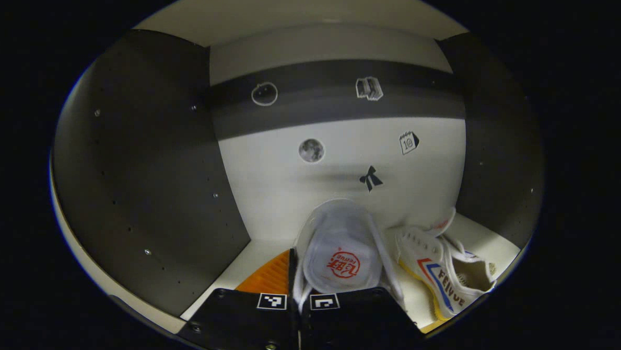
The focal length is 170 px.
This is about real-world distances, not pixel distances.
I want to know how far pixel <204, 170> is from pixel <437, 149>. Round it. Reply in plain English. roughly 41 cm
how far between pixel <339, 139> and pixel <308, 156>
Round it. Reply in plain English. Close to 6 cm.
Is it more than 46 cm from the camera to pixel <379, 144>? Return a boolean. false
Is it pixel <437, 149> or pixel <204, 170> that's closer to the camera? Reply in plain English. Pixel <204, 170>.
